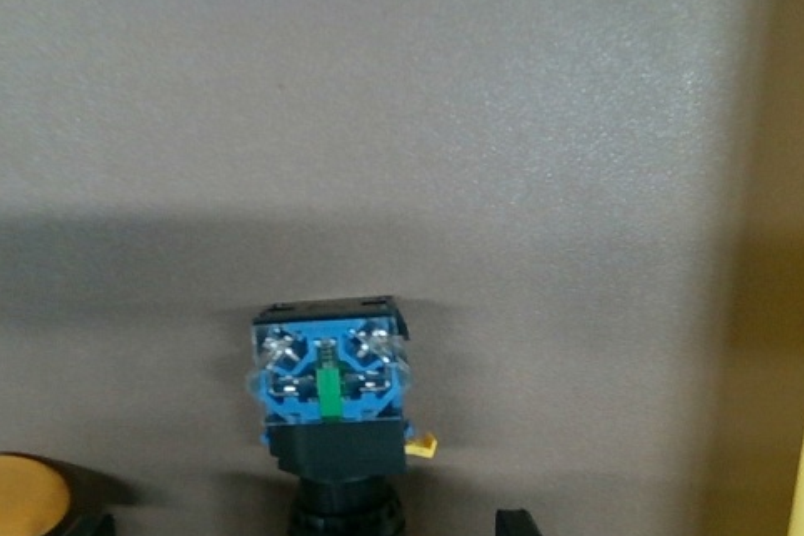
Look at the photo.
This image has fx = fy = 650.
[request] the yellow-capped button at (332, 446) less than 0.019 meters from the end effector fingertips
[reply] No
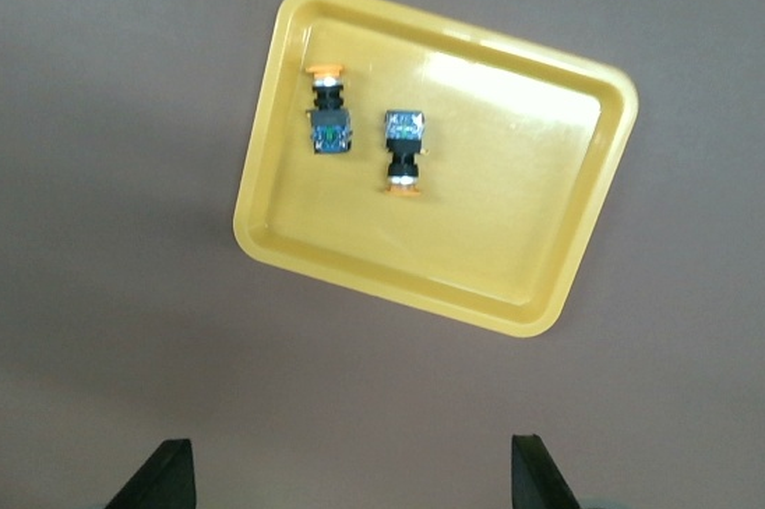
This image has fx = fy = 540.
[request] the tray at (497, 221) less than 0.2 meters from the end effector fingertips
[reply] No
